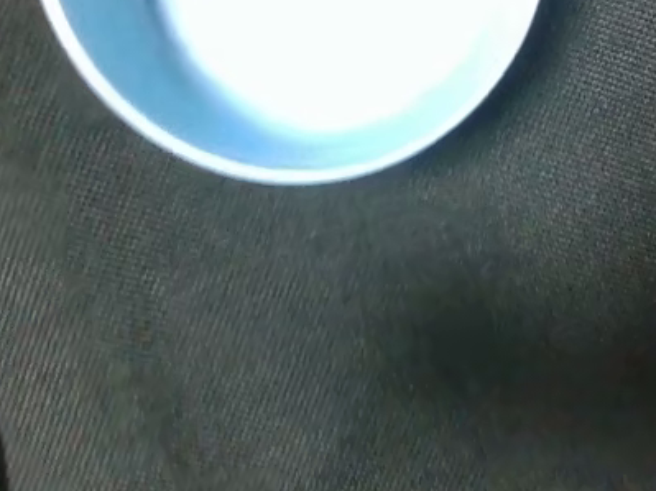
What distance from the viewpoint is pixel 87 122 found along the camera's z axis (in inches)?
10.75

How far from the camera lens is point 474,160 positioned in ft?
0.924

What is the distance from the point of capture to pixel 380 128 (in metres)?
0.265

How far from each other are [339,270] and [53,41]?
0.321ft

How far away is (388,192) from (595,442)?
3.96 inches

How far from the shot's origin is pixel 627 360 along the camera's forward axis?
0.296 meters

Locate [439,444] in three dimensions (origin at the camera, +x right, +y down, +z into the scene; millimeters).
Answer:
(33, 60, 297)

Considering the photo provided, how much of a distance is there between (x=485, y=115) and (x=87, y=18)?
110mm

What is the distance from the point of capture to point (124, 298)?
283mm

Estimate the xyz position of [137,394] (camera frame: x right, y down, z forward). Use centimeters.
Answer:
(-5.4, 4.2, 28.8)

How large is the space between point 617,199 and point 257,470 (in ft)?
0.432

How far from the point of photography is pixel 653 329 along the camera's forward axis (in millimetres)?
295

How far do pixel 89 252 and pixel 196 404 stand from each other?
53 millimetres

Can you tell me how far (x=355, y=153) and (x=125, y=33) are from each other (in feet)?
0.215

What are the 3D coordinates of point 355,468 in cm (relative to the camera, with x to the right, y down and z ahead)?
(0.8, 6.6, 29.7)

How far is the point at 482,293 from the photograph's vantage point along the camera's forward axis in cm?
28.9

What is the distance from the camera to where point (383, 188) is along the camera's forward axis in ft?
0.923

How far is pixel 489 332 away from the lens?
29.2cm
